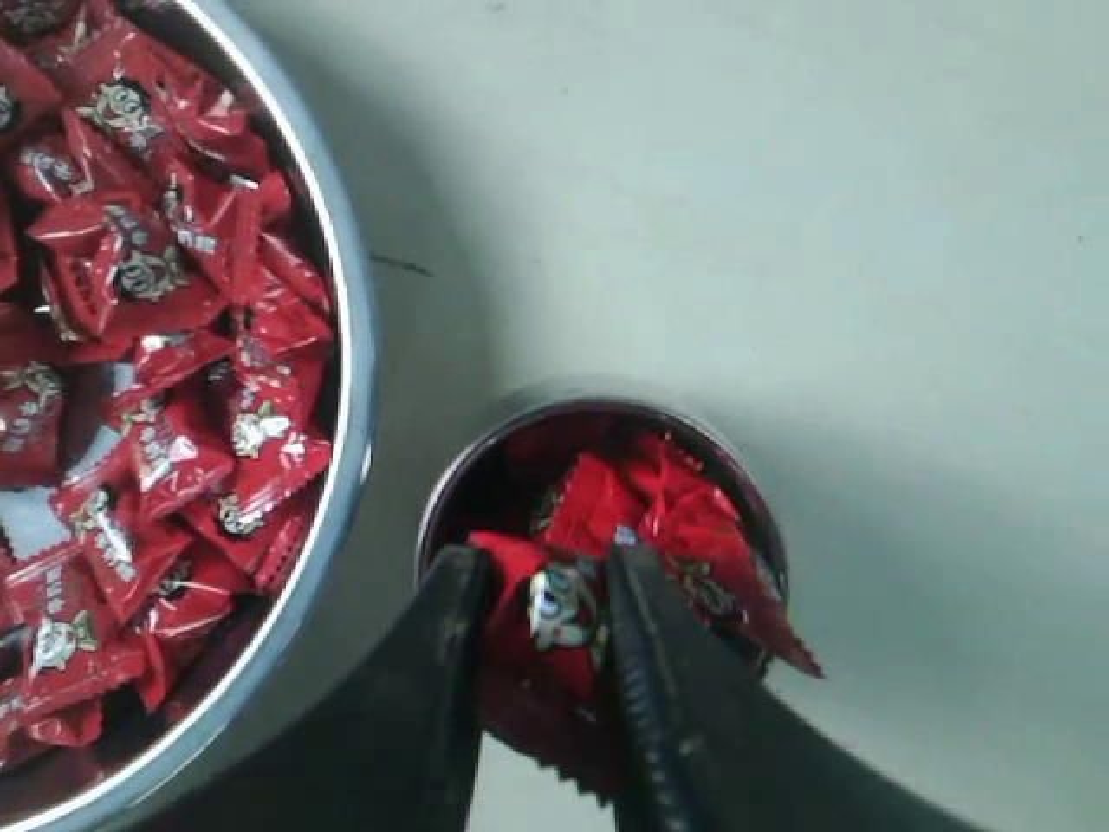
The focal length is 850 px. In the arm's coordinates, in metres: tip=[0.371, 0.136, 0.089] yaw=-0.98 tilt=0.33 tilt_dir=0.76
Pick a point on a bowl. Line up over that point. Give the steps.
Bowl: at (71, 789)
Where the gripper would land: (548, 607)
Offset right in the image ~ -0.110 m
Offset up in the image ~ -0.066 m
Image right, in the arm's axes = (cos(yaw), sin(yaw)) = (cos(-0.98), sin(-0.98)) = (0.557, -0.830)
Image up, in the arm's axes = (-sin(yaw), cos(yaw)) = (0.830, 0.557)
Move = offset right * image right + offset up * image up = -0.110 * (0.557, -0.830) + (-0.066) * (0.830, 0.557) = (-0.116, 0.055) m
New position = tip + move = (0.371, 0.136) + (-0.116, 0.055) = (0.255, 0.191) m
Distance to move = sqrt((-0.116)**2 + 0.055**2) = 0.128 m
Lined up to begin with (within 0.02 m)? 0.128 >= 0.02, so no
